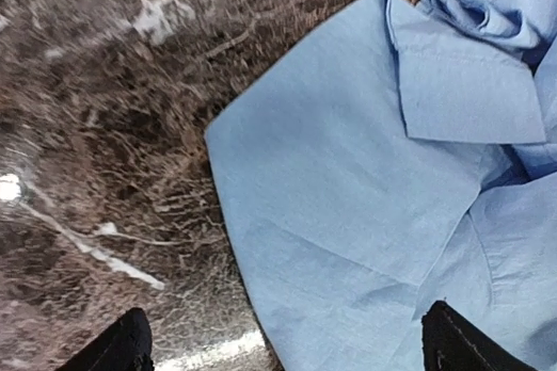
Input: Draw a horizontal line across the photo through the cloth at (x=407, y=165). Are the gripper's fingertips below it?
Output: yes
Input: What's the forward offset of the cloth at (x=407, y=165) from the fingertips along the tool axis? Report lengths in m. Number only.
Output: 0.120
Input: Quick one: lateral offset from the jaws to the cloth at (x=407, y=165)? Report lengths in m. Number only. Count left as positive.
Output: -0.072
